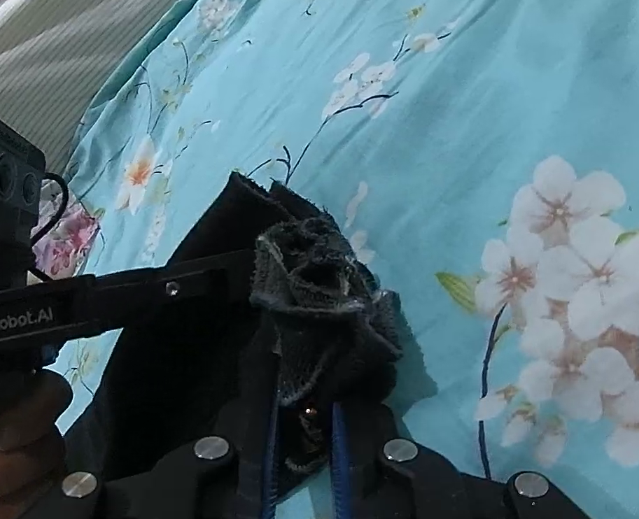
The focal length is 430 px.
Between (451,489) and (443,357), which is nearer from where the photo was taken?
(451,489)

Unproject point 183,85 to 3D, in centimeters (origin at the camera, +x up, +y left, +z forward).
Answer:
(22.1, 17.2, 49.6)

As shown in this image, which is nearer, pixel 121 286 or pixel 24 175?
pixel 121 286

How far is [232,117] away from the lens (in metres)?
0.322

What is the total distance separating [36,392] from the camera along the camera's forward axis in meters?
0.137

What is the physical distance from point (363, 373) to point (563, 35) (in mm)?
124

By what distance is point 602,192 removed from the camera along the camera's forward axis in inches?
3.44

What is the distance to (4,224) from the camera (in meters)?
0.142

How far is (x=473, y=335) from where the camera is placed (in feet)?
0.329

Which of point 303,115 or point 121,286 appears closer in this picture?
point 121,286

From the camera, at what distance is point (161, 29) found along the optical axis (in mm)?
516

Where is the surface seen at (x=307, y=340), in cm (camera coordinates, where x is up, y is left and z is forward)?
(-2.1, 0.3, 11.0)

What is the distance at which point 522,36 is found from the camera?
4.93 inches

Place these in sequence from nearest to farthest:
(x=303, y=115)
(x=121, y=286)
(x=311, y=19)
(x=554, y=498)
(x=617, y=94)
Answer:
(x=554, y=498)
(x=617, y=94)
(x=121, y=286)
(x=303, y=115)
(x=311, y=19)

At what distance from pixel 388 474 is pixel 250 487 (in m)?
0.025

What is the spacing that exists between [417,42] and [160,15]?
498mm

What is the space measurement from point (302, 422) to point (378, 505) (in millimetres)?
46

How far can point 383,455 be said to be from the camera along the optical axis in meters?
0.076

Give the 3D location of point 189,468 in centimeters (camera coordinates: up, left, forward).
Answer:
(-3.9, 2.4, 7.0)

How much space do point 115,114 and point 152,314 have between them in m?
0.519

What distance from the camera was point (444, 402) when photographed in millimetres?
97

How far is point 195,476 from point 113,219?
0.490m

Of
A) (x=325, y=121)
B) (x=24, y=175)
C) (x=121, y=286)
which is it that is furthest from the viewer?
(x=325, y=121)
